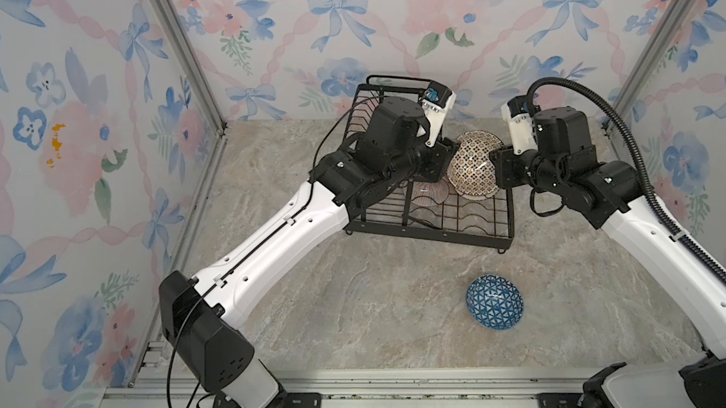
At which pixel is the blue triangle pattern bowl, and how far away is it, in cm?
(494, 300), 88.5 cm
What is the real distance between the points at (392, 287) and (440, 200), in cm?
24.6
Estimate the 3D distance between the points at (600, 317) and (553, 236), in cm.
20.1
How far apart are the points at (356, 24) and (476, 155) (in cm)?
48.2
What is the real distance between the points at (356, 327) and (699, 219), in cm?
79.3
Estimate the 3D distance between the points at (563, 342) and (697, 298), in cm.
46.1
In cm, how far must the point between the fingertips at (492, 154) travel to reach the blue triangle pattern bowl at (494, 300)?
33.5
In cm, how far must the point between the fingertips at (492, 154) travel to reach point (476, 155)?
2.9
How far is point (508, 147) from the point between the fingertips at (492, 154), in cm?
9.9
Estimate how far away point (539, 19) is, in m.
1.016
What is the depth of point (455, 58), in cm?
109.5
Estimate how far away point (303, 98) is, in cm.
119.3
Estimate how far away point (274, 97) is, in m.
1.194
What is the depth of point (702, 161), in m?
0.910
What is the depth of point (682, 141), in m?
0.972
